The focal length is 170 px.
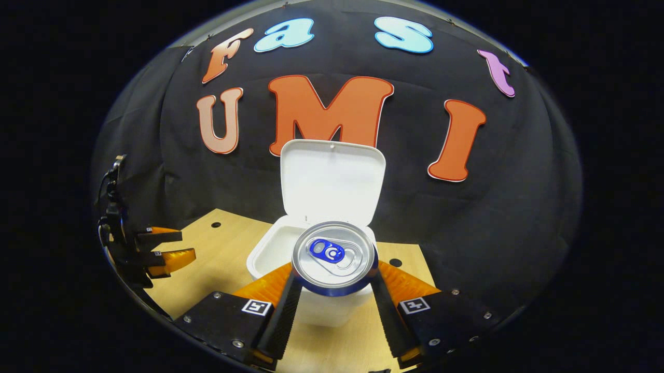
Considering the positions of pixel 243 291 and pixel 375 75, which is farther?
pixel 375 75

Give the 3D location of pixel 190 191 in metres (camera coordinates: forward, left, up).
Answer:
(0.643, 0.760, -0.007)

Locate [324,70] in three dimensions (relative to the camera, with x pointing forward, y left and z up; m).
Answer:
(0.334, 0.022, 0.368)

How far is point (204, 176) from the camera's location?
0.61 metres

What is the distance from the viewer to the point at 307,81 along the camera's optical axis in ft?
1.16

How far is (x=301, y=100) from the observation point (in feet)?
1.25

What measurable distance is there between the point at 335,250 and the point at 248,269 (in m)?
0.16

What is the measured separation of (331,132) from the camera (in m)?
0.42

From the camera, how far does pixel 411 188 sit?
1.577 feet

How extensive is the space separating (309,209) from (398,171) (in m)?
0.30

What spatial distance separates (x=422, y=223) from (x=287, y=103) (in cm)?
63.8

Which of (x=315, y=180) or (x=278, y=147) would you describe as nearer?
(x=315, y=180)

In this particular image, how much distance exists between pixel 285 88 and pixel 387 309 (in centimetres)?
52.7

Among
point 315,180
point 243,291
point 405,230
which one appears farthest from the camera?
point 405,230

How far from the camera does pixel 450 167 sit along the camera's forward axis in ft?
1.35

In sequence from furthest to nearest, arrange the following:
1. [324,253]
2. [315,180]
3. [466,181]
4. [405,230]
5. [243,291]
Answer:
[405,230] > [466,181] > [315,180] > [324,253] > [243,291]

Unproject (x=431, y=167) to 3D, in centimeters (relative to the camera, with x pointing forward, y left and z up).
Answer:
(42.9, -29.4, 7.8)

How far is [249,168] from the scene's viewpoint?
1.759ft

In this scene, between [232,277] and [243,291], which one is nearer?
[243,291]

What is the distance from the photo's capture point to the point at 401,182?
18.80 inches

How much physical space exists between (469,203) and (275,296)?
0.65 meters

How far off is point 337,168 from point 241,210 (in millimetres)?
602

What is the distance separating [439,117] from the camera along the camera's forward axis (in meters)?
0.35
